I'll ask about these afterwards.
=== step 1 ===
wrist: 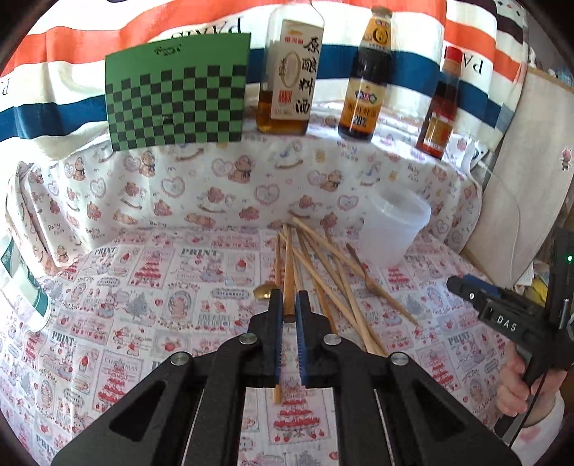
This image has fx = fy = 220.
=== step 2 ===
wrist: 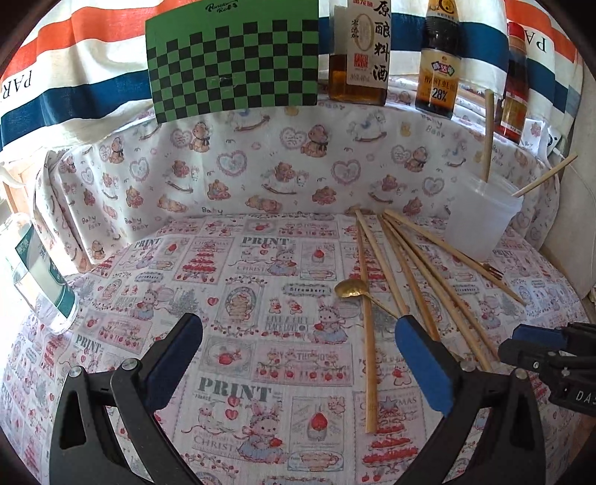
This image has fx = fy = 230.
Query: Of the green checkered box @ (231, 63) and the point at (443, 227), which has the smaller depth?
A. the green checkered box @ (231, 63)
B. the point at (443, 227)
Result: A. the green checkered box @ (231, 63)
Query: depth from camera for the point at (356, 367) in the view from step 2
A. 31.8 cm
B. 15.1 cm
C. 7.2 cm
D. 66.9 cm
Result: B. 15.1 cm
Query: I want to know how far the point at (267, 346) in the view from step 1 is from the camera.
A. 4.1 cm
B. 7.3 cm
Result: B. 7.3 cm
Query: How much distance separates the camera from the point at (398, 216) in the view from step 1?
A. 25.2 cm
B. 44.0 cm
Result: A. 25.2 cm
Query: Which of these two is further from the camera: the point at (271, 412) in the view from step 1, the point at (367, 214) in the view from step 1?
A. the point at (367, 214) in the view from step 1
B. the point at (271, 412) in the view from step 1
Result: A. the point at (367, 214) in the view from step 1
